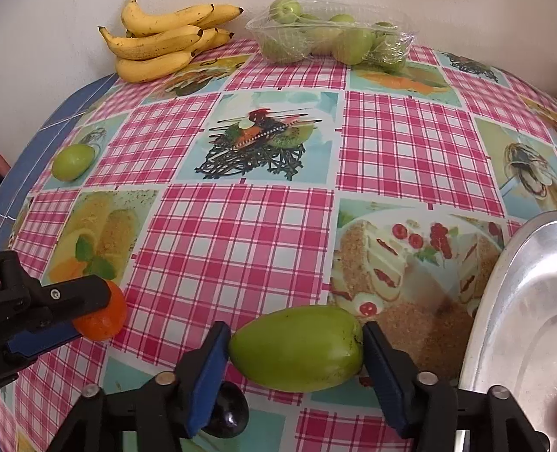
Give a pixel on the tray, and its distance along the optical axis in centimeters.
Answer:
(512,308), 10.0 centimeters

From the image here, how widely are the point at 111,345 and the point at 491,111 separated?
0.38m

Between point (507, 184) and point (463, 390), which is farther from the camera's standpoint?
point (507, 184)

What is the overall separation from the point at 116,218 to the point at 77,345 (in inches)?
3.93

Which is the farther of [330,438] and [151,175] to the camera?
[151,175]

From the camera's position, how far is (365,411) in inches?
3.71

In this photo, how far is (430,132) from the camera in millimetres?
179

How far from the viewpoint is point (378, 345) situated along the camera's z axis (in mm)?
85

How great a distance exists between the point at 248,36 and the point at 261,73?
170 mm

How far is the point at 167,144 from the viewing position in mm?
216

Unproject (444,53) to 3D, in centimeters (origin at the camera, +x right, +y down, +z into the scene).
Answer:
(23.3, -26.5, 27.2)

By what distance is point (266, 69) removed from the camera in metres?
0.26

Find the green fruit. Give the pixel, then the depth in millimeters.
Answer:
(297, 353), 89 millimeters

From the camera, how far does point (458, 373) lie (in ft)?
0.31

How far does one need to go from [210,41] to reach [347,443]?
468 millimetres

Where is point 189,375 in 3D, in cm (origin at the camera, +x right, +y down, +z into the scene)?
(-3.0, 4.8, 7.4)

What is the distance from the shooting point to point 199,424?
61 millimetres

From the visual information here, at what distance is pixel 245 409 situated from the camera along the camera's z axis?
0.09m

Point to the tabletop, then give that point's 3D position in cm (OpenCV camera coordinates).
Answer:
[243,238], at (-2.0, 0.7, 15.2)

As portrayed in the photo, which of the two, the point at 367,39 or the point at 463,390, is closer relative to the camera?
the point at 463,390
